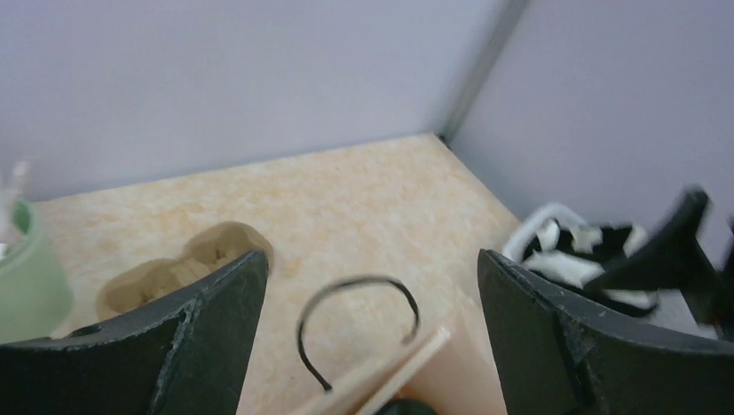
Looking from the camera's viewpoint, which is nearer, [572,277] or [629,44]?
[572,277]

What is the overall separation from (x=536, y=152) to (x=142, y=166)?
81.3 centimetres

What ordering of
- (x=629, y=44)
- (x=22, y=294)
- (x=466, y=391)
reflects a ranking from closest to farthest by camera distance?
(x=466, y=391) < (x=22, y=294) < (x=629, y=44)

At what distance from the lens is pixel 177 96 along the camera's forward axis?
590 mm

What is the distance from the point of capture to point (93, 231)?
0.567m

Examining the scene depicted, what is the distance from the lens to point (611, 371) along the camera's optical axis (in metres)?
0.063

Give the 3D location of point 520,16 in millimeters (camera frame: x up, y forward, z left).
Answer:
(424, 843, -341)

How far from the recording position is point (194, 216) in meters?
0.636

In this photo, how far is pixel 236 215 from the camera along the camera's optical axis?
66.3cm

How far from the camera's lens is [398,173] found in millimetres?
876

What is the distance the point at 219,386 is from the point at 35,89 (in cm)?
56.9

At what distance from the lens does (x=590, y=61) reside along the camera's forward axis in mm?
753

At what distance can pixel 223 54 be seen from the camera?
0.582 meters

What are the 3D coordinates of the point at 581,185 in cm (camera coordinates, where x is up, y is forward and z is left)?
(4.7, 82.5, -46.7)

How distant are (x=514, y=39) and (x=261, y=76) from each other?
583 millimetres

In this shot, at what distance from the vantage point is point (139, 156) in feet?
2.053

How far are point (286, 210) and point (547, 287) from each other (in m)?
0.633

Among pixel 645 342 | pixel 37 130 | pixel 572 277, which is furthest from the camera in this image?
pixel 572 277

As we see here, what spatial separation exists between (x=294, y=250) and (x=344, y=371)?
21.6 centimetres

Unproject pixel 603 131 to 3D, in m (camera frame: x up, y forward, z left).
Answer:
(0.154, 0.765, -0.478)

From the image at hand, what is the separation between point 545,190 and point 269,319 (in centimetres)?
68.8

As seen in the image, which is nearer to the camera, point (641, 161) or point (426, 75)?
point (641, 161)

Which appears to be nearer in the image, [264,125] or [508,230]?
[264,125]
